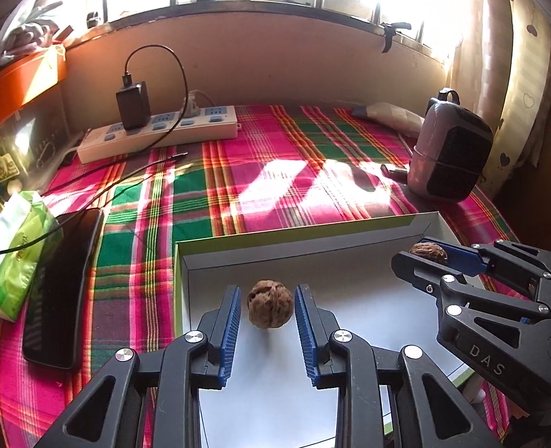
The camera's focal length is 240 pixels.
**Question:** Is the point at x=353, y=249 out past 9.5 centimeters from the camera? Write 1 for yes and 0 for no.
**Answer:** 1

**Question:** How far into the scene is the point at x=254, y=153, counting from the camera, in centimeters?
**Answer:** 29.0 centimeters

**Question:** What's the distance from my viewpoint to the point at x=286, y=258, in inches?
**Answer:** 7.3 inches

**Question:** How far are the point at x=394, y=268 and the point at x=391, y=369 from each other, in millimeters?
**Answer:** 96 millimeters

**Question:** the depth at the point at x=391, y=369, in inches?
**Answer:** 2.4 inches

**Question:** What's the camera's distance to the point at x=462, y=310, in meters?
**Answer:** 0.075 meters

